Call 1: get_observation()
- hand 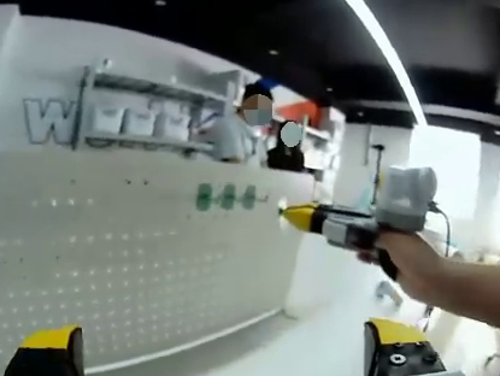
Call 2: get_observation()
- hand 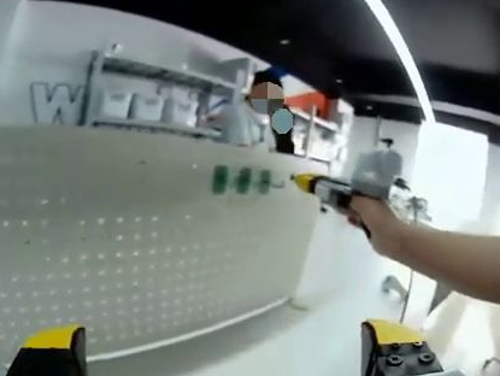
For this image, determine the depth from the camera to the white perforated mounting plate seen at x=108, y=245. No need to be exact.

0.3 meters

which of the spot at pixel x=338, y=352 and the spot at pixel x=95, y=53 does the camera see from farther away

the spot at pixel x=95, y=53

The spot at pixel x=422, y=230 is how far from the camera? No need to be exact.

0.3 meters

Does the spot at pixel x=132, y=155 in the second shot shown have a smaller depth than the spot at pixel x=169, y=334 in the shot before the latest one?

yes

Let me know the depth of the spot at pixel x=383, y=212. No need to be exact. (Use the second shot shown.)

0.3 meters

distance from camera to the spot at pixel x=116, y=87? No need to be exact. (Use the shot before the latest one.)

2.3 meters

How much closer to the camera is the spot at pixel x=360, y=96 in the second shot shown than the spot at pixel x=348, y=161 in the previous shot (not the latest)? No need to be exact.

0.9 meters

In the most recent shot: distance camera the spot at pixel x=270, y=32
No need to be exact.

2.8 meters

